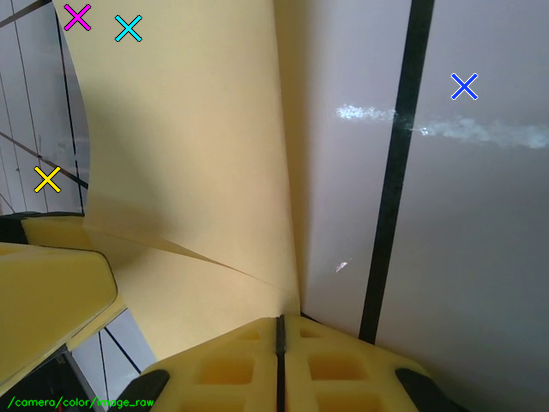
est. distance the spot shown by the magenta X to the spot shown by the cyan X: 4.1 cm
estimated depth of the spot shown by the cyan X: 10.9 cm
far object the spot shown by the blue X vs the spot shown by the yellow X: the spot shown by the yellow X
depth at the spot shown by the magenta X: 13.2 cm
